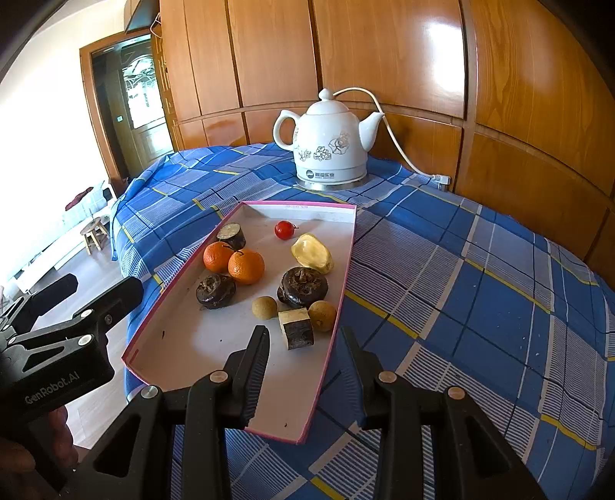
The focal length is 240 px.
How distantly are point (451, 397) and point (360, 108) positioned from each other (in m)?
0.61

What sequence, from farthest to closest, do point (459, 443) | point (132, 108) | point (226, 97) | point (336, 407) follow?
point (132, 108) > point (226, 97) > point (336, 407) > point (459, 443)

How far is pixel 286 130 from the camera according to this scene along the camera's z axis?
68.5 centimetres

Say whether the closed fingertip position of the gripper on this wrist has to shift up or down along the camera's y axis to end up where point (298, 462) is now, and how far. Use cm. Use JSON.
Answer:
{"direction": "down", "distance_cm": 11.0}

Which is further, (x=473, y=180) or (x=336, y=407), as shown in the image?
(x=473, y=180)

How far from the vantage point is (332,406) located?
0.17 metres

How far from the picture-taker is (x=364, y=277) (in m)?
0.26

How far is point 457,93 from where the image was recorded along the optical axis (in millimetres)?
295

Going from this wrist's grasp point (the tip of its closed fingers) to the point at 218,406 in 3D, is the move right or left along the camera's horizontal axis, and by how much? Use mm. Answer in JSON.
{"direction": "left", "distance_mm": 28}

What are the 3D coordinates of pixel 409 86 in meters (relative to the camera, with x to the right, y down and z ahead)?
(0.231, -0.390, 0.355)

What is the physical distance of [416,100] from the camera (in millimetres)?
369

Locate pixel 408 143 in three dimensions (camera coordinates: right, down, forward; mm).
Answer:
(244, -288, 448)

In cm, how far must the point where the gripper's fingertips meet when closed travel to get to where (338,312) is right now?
7.2

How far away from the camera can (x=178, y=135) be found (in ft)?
4.03

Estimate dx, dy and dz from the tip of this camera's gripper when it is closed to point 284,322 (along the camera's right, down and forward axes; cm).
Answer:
(-1.6, 0.7, 5.9)

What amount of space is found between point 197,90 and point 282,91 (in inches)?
24.06

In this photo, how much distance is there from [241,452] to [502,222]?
0.53 metres

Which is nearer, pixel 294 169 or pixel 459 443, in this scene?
pixel 459 443

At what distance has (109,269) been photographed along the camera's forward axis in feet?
4.27

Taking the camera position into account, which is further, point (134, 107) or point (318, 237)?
point (134, 107)

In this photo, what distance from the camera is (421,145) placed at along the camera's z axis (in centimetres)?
43.1

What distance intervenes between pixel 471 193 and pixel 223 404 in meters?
0.57

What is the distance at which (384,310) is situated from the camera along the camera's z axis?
228mm

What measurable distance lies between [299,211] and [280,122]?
244 millimetres

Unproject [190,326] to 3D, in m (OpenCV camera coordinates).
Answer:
(-0.121, 0.062, 0.231)

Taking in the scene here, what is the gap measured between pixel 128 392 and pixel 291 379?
17.5 centimetres

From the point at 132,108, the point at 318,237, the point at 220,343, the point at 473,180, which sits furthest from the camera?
the point at 132,108
